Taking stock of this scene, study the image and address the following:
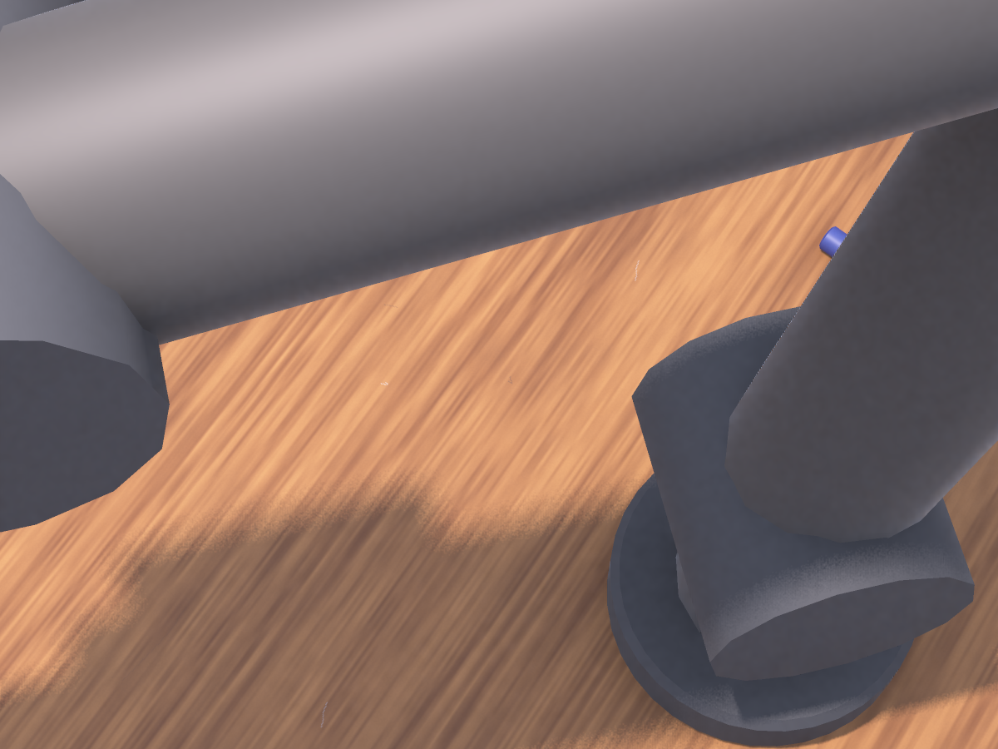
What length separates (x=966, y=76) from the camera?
0.415 meters

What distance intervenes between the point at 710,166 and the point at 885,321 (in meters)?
0.183

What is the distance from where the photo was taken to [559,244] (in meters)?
0.970

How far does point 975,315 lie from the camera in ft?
1.830

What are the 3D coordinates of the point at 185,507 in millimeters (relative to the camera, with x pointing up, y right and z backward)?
(-64, -153, -907)

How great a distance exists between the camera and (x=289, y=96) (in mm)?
407

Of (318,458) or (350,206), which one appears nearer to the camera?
(350,206)

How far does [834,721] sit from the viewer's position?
835 mm

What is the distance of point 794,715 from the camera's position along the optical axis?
32.61 inches

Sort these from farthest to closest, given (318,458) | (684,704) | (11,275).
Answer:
(318,458)
(684,704)
(11,275)

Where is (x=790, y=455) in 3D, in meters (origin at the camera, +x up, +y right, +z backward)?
(-0.029, 0.105, -0.674)

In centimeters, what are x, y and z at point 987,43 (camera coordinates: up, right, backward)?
(7.2, 10.7, -40.8)

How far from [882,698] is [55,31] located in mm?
571

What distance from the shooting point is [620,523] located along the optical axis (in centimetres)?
87.1

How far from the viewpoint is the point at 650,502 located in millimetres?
871

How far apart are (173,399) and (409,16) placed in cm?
55.4

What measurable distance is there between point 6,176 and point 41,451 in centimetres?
7.0

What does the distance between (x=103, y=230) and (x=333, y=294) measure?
61mm

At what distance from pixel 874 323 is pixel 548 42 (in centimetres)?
22.7

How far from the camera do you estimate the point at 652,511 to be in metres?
0.869

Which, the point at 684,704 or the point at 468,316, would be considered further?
the point at 468,316

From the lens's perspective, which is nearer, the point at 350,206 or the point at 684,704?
the point at 350,206

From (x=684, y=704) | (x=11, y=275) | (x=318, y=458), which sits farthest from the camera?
(x=318, y=458)
